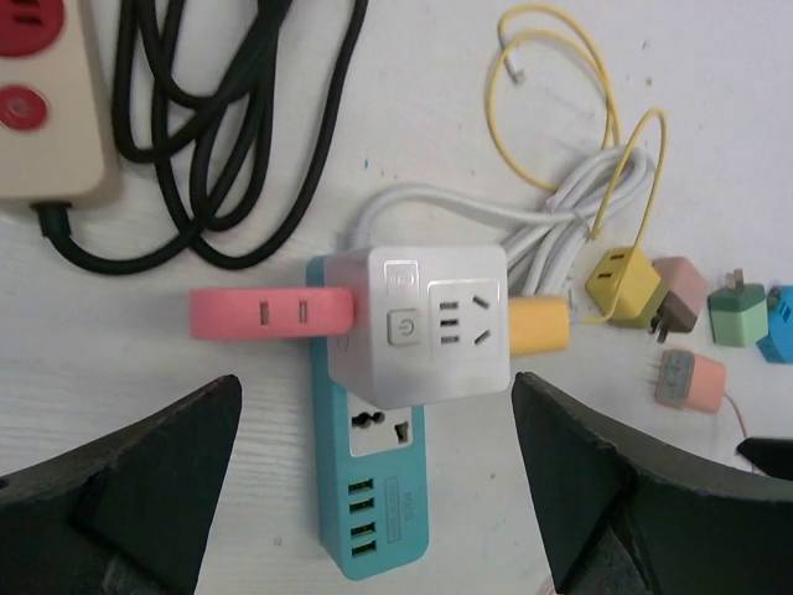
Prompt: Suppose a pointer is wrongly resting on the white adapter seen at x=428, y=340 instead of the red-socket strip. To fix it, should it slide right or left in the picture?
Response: left

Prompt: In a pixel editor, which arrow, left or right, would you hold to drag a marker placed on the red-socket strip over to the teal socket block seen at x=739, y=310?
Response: right

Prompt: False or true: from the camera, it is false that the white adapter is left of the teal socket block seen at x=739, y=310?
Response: false

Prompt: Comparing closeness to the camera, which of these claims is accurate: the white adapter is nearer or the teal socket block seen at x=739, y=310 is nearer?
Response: the white adapter is nearer

